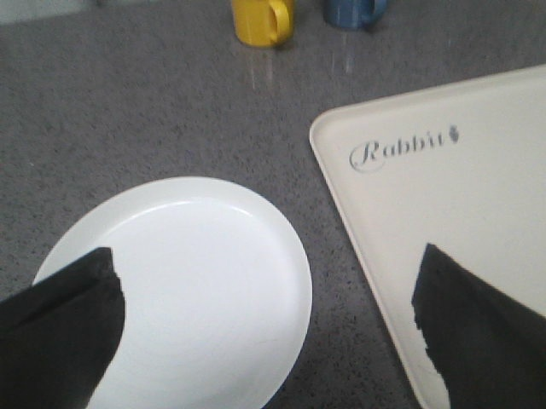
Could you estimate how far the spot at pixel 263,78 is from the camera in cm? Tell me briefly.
43.6 cm, roughly.
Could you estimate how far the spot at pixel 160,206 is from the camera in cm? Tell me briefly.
33.5 cm, roughly.
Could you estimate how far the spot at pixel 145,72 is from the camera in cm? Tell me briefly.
45.3 cm, roughly.
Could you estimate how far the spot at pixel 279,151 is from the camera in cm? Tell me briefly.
37.1 cm, roughly.
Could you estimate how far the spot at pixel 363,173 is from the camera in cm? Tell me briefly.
34.4 cm, roughly.
